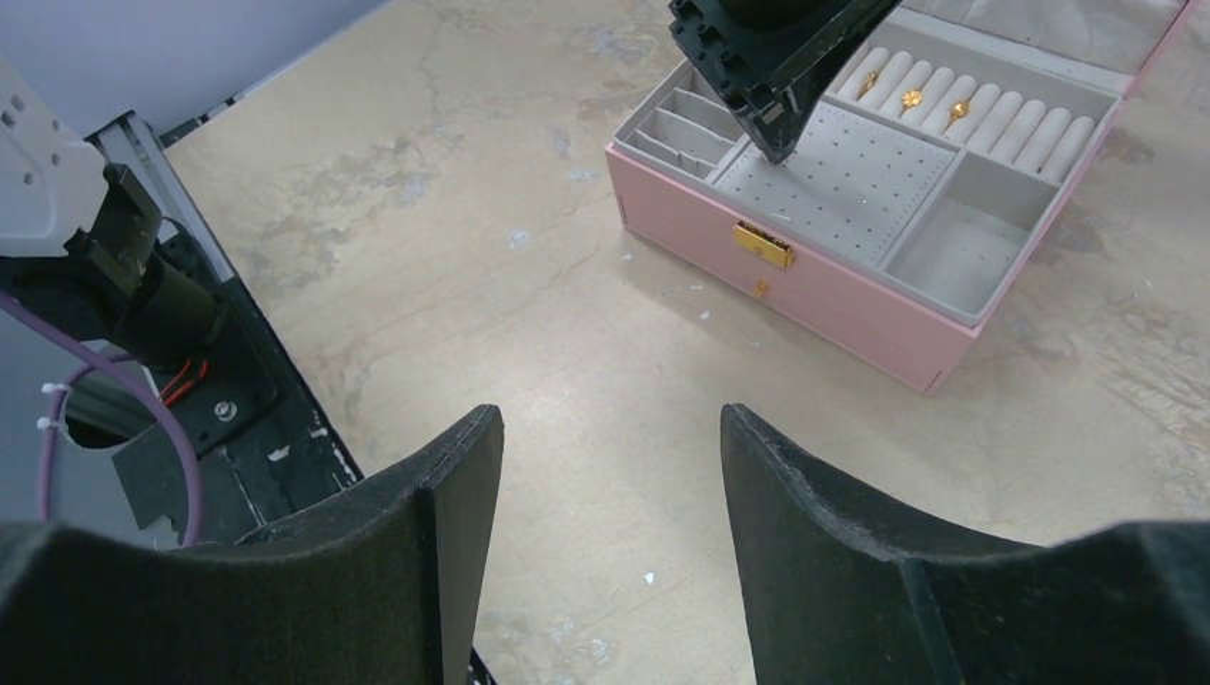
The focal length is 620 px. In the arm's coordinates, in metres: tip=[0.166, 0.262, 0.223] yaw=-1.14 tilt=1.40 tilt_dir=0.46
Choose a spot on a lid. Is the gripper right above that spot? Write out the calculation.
Lid: pixel (1106, 34)
Spot straight below the gripper: (681, 567)
Gap right in the picture ≈ 0.247 m
Gap up in the picture ≈ 0.248 m
Picture right, in the arm's axes = (cos(yaw), sin(yaw)) = (cos(-1.14), sin(-1.14)) = (0.418, -0.909)
Picture up, in the arm's axes = (-sin(yaw), cos(yaw)) = (0.909, 0.418)
Move = gap right × picture right + gap up × picture up = 0.247 × (0.418, -0.909) + 0.248 × (0.909, 0.418) = (0.329, -0.121) m
Goal = tip + move = (0.166, 0.262) + (0.329, -0.121) = (0.495, 0.141) m
Length of the move = √(0.329² + (-0.121)²) = 0.351 m
Lined up (within 0.02 m)? 0.351 ≥ 0.02, so no
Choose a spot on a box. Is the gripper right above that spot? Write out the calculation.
Box: pixel (875, 236)
Spot straight below the gripper: (681, 567)
Gap right in the picture ≈ 0.114 m
Gap up in the picture ≈ 0.148 m
Picture right, in the arm's axes = (cos(yaw), sin(yaw)) = (cos(-1.14), sin(-1.14)) = (0.418, -0.909)
Picture up, in the arm's axes = (-sin(yaw), cos(yaw)) = (0.909, 0.418)
Move = gap right × picture right + gap up × picture up = 0.114 × (0.418, -0.909) + 0.148 × (0.909, 0.418) = (0.182, -0.042) m
Goal = tip + move = (0.166, 0.262) + (0.182, -0.042) = (0.348, 0.220) m
Length of the move = √(0.182² + (-0.042)²) = 0.187 m
Lined up (within 0.02 m)? 0.187 ≥ 0.02, so no
